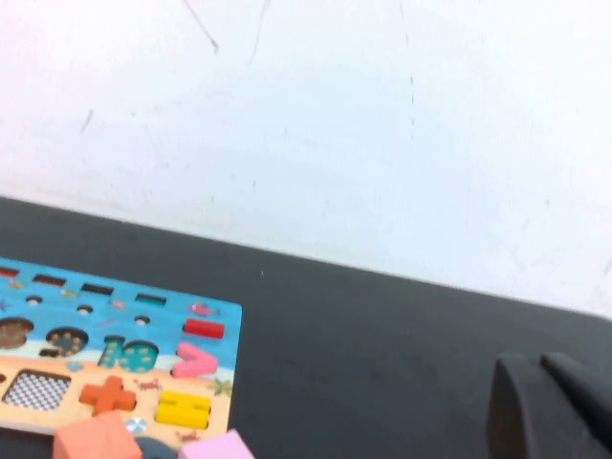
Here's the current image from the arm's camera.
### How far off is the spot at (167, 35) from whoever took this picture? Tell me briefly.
Along the camera's viewing axis, the spot at (167, 35) is 0.574 m out.

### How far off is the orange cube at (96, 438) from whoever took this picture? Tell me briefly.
Along the camera's viewing axis, the orange cube at (96, 438) is 0.309 m out.

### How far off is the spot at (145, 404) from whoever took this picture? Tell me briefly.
Along the camera's viewing axis, the spot at (145, 404) is 0.380 m out.

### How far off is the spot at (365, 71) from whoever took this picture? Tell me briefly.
Along the camera's viewing axis, the spot at (365, 71) is 0.601 m out.

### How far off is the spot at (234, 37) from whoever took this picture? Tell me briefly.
Along the camera's viewing axis, the spot at (234, 37) is 0.579 m out.

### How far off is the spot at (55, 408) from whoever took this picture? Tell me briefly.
Along the camera's viewing axis, the spot at (55, 408) is 0.359 m out.

